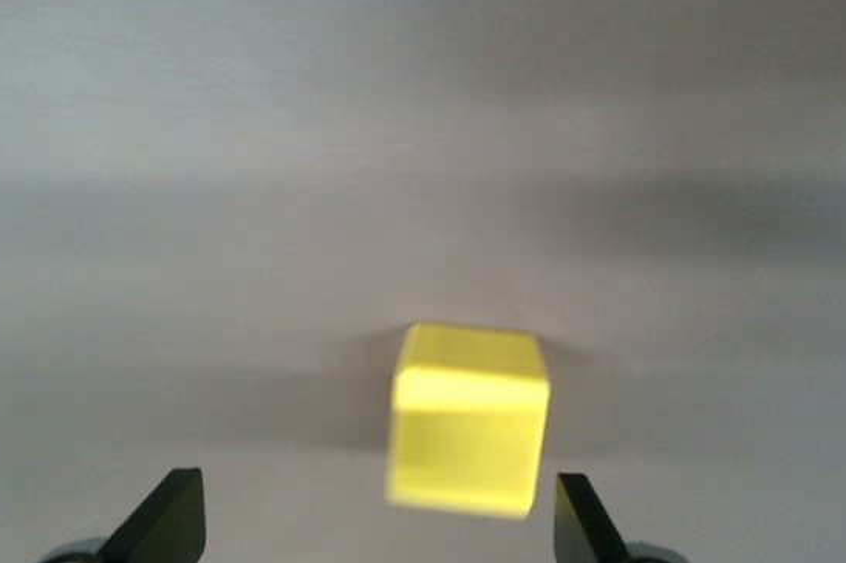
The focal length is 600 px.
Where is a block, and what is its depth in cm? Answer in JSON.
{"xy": [467, 419], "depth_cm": 20.1}
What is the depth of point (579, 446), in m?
0.251
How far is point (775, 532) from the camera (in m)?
0.254
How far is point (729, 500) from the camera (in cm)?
25.2
